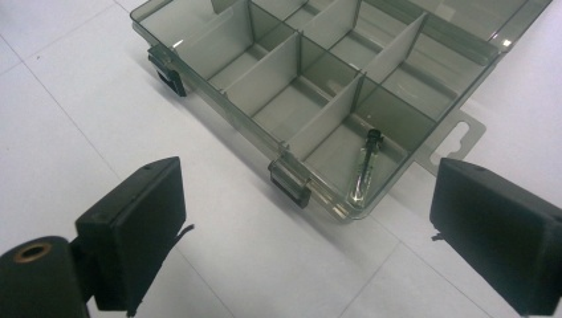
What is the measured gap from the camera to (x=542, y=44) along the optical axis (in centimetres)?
21.4

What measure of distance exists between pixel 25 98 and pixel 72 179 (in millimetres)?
87

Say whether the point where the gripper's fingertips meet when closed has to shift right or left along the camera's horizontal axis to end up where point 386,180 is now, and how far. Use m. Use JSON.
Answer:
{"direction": "right", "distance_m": 0.041}

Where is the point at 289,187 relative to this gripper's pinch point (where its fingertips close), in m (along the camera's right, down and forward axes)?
(-0.004, 0.009, 0.042)

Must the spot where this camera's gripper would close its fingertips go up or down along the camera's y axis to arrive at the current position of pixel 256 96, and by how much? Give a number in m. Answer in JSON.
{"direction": "up", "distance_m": 0.047}

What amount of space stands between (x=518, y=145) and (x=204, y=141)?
0.205 metres

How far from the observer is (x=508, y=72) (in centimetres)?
20.6

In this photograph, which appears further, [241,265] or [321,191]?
[241,265]

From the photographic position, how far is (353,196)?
174 mm

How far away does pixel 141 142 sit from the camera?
0.199 m

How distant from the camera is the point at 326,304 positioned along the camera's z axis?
0.502 ft

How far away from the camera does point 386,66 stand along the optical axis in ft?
0.621

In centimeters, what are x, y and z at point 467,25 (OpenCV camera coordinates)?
(14.7, -10.5, 22.5)

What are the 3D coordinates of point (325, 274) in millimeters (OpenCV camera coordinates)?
(25, 64, 159)

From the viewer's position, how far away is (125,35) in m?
0.241

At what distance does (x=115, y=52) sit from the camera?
0.768 ft

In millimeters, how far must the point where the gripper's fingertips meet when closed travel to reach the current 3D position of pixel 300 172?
33

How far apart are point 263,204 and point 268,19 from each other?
12.1 centimetres

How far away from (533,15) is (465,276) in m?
0.211

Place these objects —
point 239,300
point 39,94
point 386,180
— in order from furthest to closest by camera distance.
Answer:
point 39,94, point 239,300, point 386,180

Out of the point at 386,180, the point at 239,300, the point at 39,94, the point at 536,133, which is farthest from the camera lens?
the point at 39,94

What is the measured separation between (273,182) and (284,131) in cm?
3.9

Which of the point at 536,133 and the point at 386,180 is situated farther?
the point at 536,133

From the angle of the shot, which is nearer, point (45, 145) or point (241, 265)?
point (241, 265)

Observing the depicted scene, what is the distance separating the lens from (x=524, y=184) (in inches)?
6.80

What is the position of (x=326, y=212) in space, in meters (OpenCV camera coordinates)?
(0.028, 0.032, 0.172)

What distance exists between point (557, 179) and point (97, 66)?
330 mm
